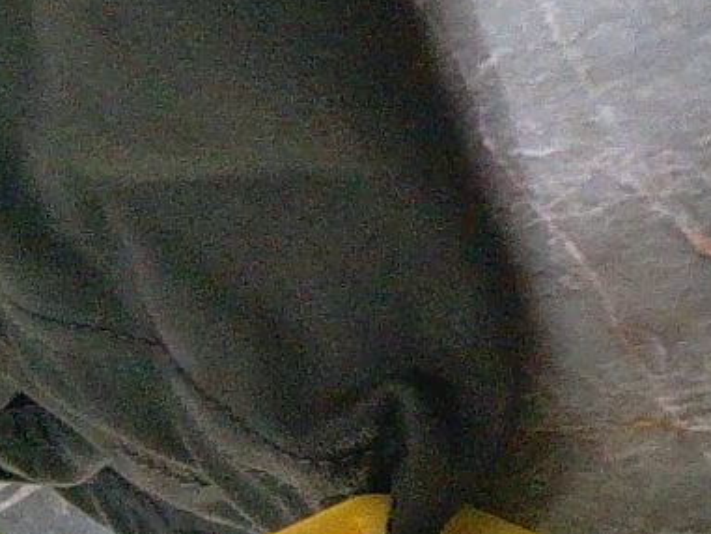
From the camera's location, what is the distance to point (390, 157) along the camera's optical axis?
0.238 feet

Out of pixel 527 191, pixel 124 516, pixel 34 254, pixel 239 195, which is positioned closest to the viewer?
pixel 527 191

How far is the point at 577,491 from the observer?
79mm

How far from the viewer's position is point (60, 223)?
12.9 cm

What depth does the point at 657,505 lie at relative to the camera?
0.237ft

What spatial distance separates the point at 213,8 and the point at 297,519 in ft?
0.240

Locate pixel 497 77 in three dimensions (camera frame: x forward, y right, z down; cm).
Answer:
(6.5, 1.3, -1.7)

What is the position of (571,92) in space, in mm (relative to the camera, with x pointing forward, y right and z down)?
(61, 18, -15)

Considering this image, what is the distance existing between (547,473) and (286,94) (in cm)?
5.1

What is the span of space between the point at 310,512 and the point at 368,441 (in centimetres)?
2.4

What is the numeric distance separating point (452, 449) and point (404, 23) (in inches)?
1.77

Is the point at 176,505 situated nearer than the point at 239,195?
No

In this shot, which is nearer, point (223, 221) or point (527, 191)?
point (527, 191)

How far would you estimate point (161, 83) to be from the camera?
0.089 meters

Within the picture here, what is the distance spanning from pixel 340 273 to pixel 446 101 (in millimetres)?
24

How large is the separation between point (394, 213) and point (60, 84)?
0.188 feet

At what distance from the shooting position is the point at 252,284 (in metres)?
0.093

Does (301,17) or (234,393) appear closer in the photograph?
(301,17)

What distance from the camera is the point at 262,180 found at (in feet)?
0.278

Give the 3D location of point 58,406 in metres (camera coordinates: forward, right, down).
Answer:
(0.160, -0.063, 0.029)

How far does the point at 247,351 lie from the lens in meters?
0.097

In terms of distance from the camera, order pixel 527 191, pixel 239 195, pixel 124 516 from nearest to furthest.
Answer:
pixel 527 191 < pixel 239 195 < pixel 124 516

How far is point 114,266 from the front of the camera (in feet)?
0.400
